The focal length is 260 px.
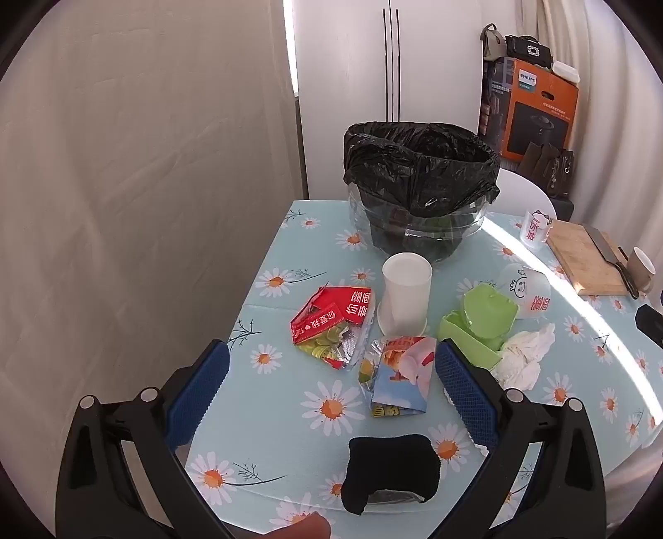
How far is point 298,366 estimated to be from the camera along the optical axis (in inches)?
11.18

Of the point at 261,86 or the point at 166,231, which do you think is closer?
the point at 166,231

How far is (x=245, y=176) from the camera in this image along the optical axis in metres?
0.741

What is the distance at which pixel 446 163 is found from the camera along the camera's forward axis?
248 mm

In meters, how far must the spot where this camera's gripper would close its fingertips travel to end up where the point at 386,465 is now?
0.132

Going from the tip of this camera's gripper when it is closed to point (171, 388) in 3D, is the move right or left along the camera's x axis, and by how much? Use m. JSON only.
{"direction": "left", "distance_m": 0.054}

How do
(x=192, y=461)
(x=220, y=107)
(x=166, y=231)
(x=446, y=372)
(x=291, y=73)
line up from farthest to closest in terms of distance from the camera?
(x=291, y=73), (x=220, y=107), (x=166, y=231), (x=192, y=461), (x=446, y=372)

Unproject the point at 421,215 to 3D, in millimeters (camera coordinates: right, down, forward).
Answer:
(113, -67, 300)

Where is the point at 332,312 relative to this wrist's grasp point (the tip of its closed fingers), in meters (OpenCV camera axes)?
(0.003, 0.019, 0.187)

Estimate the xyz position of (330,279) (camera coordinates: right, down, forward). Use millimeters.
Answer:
(-1, 15, 383)

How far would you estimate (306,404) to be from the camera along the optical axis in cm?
24.9

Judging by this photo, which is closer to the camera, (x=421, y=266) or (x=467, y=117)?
(x=421, y=266)

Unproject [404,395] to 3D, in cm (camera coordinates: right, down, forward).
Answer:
(7.4, 12.7, 22.8)

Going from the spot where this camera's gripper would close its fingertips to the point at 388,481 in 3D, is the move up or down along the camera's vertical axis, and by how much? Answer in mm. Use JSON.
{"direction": "down", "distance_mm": 130}

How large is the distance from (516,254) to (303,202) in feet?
1.544

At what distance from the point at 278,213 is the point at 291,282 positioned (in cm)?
73.2

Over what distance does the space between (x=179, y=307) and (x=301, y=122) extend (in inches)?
47.09

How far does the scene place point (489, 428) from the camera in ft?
0.185

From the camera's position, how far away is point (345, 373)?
0.899 ft

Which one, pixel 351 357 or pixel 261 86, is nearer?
pixel 351 357

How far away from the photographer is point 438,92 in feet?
3.305

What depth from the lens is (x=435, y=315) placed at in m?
0.323

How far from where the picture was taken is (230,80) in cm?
54.2

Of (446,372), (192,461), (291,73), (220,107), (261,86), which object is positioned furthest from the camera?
(291,73)

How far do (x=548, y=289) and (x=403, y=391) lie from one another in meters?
0.244

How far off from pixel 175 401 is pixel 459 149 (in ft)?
1.668

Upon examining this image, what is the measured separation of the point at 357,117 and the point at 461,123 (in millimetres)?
581
